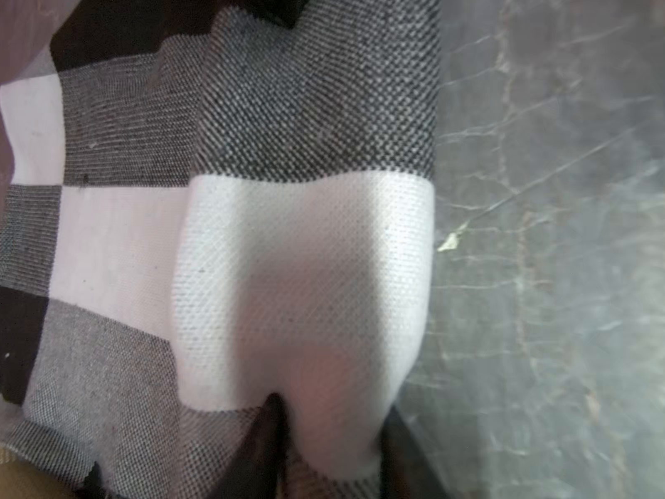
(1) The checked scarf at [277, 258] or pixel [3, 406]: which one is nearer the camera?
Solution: Looks like the checked scarf at [277, 258].
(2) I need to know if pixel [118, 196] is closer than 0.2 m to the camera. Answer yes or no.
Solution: Yes
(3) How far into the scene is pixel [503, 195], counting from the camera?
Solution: Depth: 0.092 m.
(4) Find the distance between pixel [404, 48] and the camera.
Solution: Close to 0.089 m.
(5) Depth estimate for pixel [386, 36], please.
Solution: Its depth is about 0.089 m.
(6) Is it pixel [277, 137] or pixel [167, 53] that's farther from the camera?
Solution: The more distant is pixel [167, 53].
